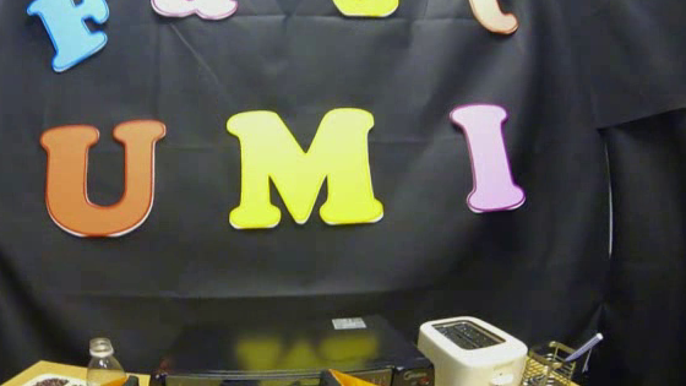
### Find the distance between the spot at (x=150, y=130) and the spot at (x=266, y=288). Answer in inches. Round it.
Somewhere around 19 inches.

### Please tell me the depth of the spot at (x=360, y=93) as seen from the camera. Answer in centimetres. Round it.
The camera is 92 centimetres from the spot at (x=360, y=93).

